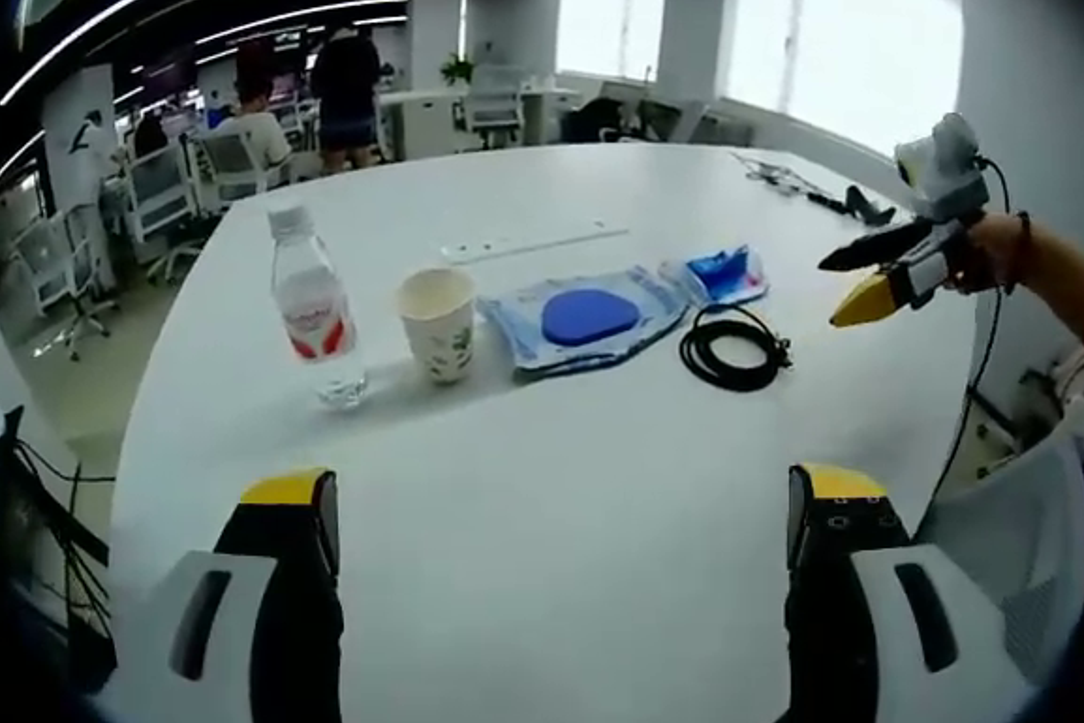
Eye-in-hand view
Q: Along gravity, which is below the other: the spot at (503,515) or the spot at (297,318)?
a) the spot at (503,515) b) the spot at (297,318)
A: a) the spot at (503,515)
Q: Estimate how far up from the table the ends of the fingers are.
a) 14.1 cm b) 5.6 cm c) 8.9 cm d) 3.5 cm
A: a) 14.1 cm
